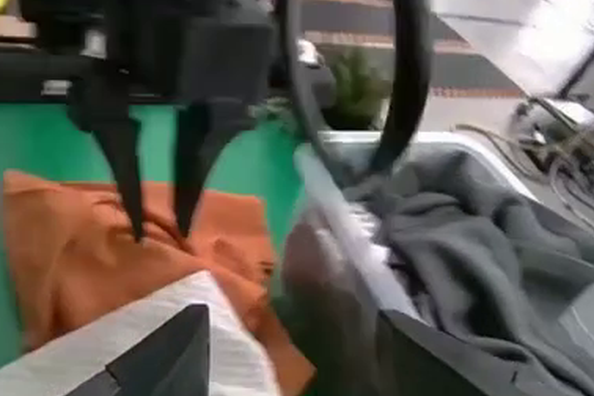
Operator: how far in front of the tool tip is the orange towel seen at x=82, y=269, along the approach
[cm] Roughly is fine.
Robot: 22 cm
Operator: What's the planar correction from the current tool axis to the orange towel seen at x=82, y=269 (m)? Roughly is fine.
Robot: left by 0.12 m and down by 0.08 m
